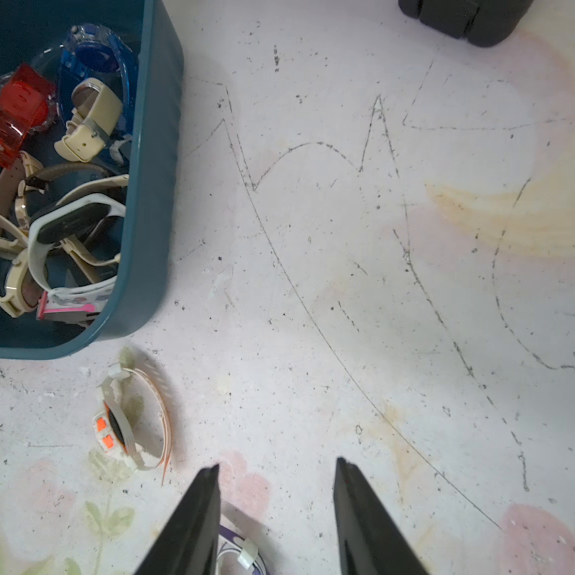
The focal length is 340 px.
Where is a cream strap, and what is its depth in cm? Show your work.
Position in the image: (96, 111)
Endpoints: (76, 161), (103, 83)
Size in the image = √((103 - 76)² + (161 - 83)²) = 83 px
True size ≈ 5.3 cm
Depth = focal length × true size / size in the image = 340 × 5.3 / 83 = 21.7 cm
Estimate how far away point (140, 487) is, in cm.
22.5
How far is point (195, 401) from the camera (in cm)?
22.5
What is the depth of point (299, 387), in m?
0.212
